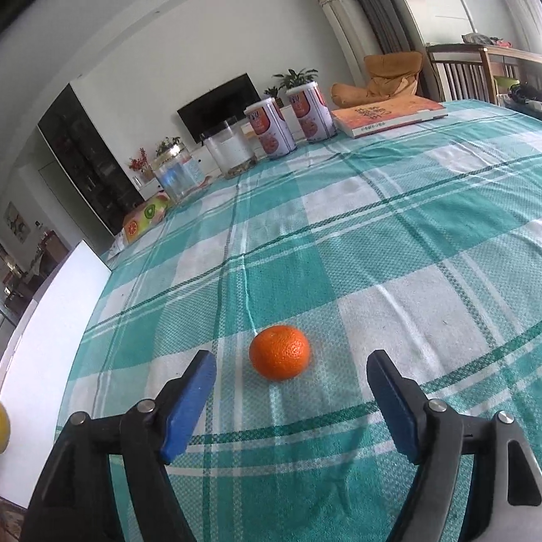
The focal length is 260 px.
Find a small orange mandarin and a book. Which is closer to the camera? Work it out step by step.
Small orange mandarin: at (280, 352), depth ≈ 13.6 cm
Book: at (368, 119), depth ≈ 37.5 cm
Compare the depths: 13.6 < 37.5
Closer: small orange mandarin
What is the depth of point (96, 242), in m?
3.291
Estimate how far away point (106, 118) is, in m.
1.947
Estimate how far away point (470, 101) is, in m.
0.375
